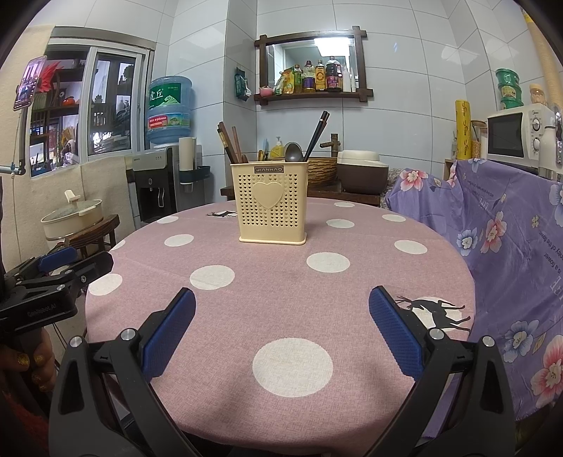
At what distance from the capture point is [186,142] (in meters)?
0.91

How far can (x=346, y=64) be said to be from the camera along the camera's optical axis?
3.480 feet

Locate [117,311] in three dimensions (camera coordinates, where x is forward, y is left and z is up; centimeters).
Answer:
(21.0, 21.8, -11.1)

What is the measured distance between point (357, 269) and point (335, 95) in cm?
118.7

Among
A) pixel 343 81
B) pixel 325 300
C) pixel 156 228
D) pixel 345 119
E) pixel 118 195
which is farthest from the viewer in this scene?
pixel 345 119

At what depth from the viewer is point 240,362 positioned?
0.549ft

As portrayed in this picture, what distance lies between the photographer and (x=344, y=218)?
1.844ft

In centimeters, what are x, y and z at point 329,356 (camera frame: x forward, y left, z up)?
(17.1, -4.4, -11.8)

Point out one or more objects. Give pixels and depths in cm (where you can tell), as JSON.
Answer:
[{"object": "purple floral cloth", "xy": [507, 225]}, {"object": "metal spoon", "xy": [293, 152], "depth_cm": 39.7}]

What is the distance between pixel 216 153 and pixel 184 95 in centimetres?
39.3

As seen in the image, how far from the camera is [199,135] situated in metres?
1.11

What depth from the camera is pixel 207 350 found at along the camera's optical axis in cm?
17.7

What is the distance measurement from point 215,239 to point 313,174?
0.67 metres

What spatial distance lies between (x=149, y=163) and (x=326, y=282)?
106.6 cm

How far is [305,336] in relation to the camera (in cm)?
19.8

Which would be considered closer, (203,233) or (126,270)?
(126,270)

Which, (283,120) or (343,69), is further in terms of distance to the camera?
(283,120)

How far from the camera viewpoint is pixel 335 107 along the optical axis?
118.5 cm
